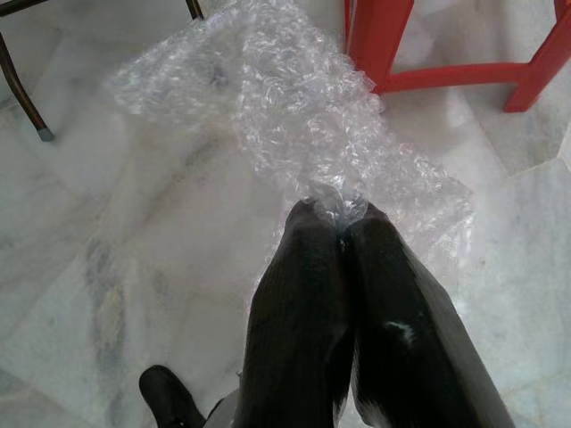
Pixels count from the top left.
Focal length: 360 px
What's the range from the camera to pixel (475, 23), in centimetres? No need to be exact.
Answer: About 69 cm from the camera.
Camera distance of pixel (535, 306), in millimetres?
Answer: Somewhere near 604 mm.
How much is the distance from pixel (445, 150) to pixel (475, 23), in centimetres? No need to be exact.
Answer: Roughly 26 cm.
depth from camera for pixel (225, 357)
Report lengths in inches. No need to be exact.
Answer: Roughly 26 in from the viewpoint.
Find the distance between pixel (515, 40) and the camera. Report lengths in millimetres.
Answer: About 669 mm.
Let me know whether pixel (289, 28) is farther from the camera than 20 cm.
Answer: No.
